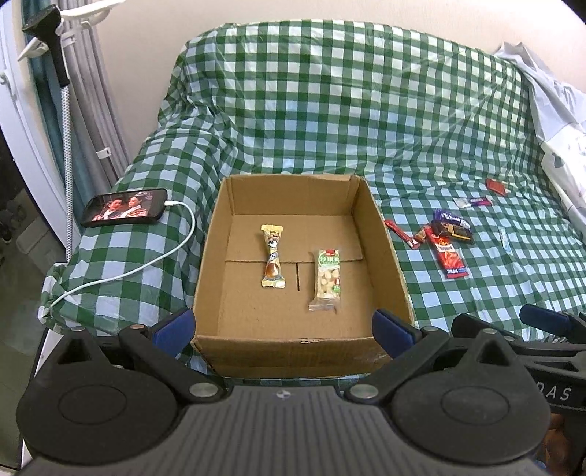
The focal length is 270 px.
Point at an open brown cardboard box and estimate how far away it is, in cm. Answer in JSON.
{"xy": [388, 256], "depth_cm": 39.1}
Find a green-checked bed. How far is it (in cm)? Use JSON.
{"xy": [329, 110], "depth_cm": 68.9}
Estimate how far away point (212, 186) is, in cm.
60.3
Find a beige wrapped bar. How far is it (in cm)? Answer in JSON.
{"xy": [273, 256], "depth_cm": 46.5}
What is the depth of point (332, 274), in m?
0.441
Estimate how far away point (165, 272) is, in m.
0.374
